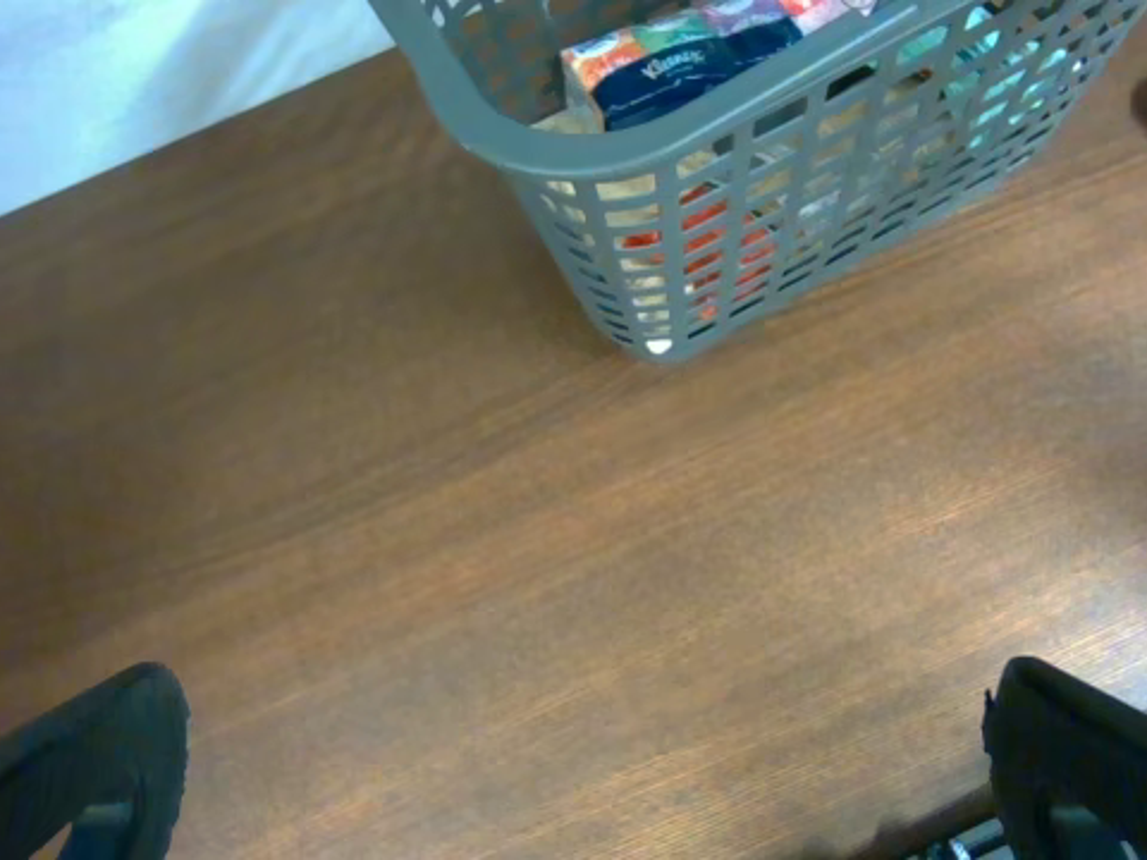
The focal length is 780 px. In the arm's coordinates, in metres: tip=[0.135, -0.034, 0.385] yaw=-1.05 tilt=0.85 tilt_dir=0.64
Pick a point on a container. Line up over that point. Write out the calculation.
Container: pixel (868, 130)
Where the gripper would land: (698, 740)
Error right in the image ≈ 0.095 m
Error up in the image ≈ 0.270 m
Image right, in the arm's axes = (cos(yaw), sin(yaw)) = (cos(-1.05), sin(-1.05)) = (0.498, -0.867)
Image up, in the arm's axes = (-sin(yaw), cos(yaw)) = (0.867, 0.498)
Move = error right * image right + error up * image up = 0.095 * (0.498, -0.867) + 0.270 * (0.867, 0.498) = (0.281, 0.052) m
New position = tip + move = (0.135, -0.034) + (0.281, 0.052) = (0.416, 0.018) m
Distance to move = sqrt(0.281^2 + 0.052^2) = 0.286 m
Lined up to begin with (within 0.02 m)? 0.286 >= 0.02, so no
